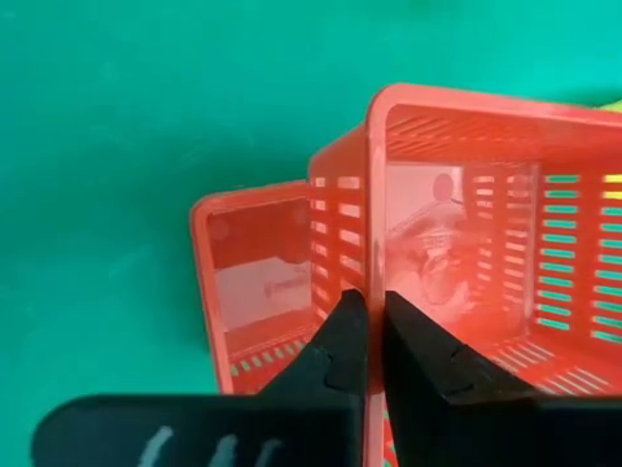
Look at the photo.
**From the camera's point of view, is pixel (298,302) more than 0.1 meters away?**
Yes.

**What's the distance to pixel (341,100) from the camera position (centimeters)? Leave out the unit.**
26.4

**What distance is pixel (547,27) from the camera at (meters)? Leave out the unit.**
0.356

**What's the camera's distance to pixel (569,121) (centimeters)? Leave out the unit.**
12.6

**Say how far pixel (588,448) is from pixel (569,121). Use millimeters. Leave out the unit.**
120

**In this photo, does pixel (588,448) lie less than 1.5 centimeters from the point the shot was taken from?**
No.

